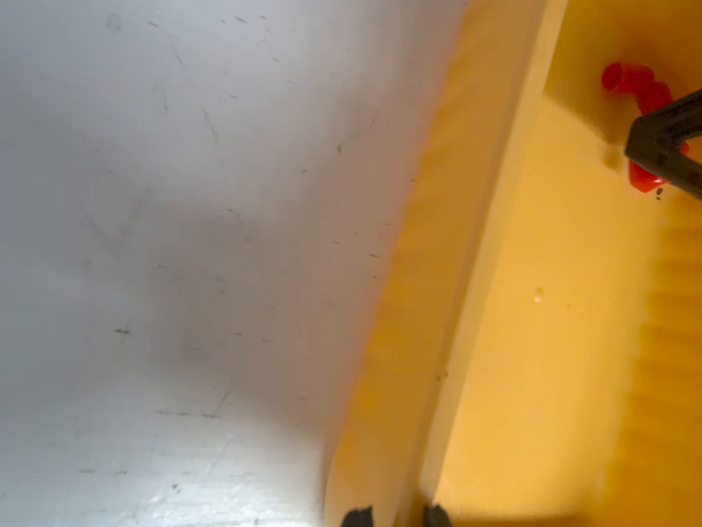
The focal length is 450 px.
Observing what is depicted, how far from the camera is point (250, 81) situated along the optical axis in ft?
0.43

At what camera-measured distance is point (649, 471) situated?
17.8 cm

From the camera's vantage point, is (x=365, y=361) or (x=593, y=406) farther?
(x=593, y=406)

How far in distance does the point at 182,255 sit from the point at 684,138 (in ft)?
0.54

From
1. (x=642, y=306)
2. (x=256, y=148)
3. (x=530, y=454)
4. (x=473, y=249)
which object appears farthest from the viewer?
(x=642, y=306)

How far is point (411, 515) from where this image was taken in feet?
0.27

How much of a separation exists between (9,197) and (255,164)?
0.186ft

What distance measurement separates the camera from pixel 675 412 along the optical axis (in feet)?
0.58

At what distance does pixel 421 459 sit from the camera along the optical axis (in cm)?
8.2

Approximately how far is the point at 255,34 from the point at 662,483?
21.7cm

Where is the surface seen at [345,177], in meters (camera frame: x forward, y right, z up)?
(0.144, -0.001, 0.025)

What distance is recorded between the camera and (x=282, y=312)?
5.46 inches

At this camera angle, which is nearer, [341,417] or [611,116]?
[341,417]

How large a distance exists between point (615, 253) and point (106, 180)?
190 mm

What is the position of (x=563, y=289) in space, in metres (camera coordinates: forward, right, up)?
(0.177, 0.088, -0.010)

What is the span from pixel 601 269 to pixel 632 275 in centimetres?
2.2

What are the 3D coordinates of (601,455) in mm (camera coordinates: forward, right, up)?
(188, 112, -80)

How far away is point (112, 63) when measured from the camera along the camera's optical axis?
0.393ft

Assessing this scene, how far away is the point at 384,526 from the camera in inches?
3.38

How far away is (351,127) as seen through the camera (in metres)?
0.14

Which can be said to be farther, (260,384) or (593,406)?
(593,406)

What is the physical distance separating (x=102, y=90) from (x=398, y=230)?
0.09 m

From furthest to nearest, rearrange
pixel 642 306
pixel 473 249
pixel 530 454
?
pixel 642 306 > pixel 530 454 > pixel 473 249
